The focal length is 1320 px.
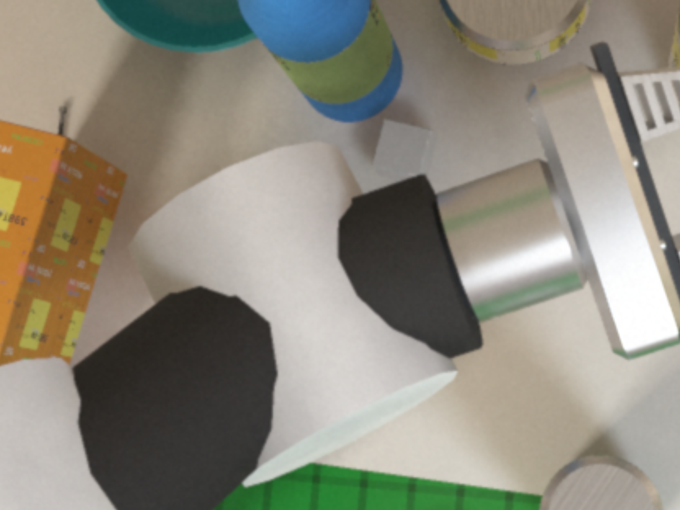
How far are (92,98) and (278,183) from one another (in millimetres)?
301

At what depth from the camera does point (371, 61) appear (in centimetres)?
67.3

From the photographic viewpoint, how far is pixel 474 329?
0.525 m

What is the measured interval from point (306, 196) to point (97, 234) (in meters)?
0.265

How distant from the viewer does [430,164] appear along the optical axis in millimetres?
734

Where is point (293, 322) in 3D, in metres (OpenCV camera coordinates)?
(-0.017, 0.025, 0.495)

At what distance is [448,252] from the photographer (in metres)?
0.507

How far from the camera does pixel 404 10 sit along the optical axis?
2.468 feet

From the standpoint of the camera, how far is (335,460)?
0.720 m

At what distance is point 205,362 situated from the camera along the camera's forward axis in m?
0.482

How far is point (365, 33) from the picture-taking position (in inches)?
25.22

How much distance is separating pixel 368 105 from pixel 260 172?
0.735ft

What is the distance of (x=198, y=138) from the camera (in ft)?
2.505

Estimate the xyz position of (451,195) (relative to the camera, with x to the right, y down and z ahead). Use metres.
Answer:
(0.044, -0.024, 0.519)

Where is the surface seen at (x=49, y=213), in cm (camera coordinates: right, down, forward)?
(-14.8, -2.1, 68.2)
